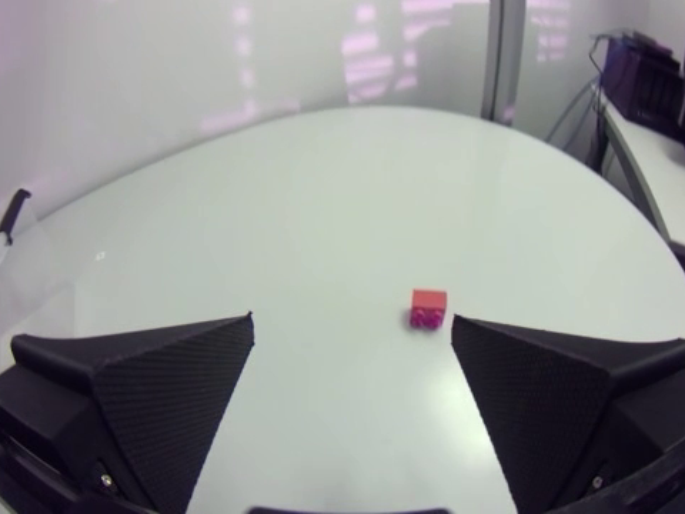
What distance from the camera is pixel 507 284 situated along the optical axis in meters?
0.312

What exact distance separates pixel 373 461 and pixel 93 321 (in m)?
0.380

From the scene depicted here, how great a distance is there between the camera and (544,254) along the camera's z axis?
33.0 cm

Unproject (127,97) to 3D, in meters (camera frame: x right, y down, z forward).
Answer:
(-0.445, -0.316, 0.498)

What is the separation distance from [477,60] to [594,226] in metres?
0.606

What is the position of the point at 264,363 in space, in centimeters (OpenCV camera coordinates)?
(-7.3, 10.0, 28.8)

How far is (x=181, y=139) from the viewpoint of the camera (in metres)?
0.613

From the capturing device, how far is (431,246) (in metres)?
0.361

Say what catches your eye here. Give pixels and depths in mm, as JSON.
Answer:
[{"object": "lone red brick", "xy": [428, 309], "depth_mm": 275}]

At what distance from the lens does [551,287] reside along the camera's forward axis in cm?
29.9

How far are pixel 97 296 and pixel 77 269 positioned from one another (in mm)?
109

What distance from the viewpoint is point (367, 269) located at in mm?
350

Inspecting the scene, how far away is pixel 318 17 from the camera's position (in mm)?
531

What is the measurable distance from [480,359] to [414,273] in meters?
0.256

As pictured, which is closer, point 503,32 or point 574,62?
point 503,32

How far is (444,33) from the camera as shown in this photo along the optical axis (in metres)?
0.627

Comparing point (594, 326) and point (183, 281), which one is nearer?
point (594, 326)
